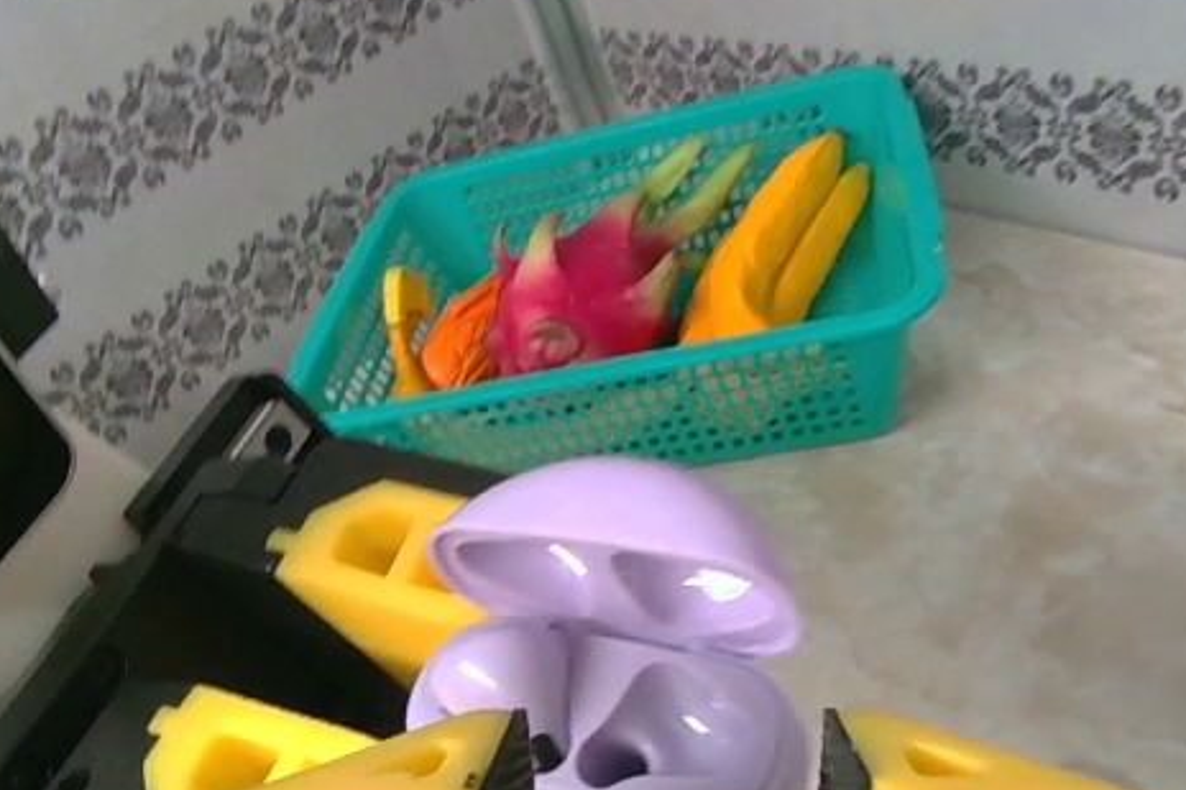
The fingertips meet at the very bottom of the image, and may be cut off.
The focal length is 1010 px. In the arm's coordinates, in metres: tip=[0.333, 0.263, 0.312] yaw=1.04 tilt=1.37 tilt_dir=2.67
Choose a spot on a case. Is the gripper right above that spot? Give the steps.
Case: at (673, 727)
Spot straight below the gripper: below the image
Offset right in the image ≈ -0.006 m
Offset up in the image ≈ 0.016 m
Image right, in the arm's axes = (cos(yaw), sin(yaw)) = (cos(1.04), sin(1.04)) = (0.506, 0.862)
Image up, in the arm's axes = (-sin(yaw), cos(yaw)) = (-0.862, 0.506)
Move = offset right × image right + offset up × image up = -0.006 × (0.506, 0.862) + 0.016 × (-0.862, 0.506) = (-0.017, 0.003) m
New position = tip + move = (0.333, 0.263) + (-0.017, 0.003) = (0.316, 0.266) m
Distance to move = √((-0.017)² + 0.003²) = 0.017 m
Lined up (within 0.02 m)? 0.017 < 0.02, so yes
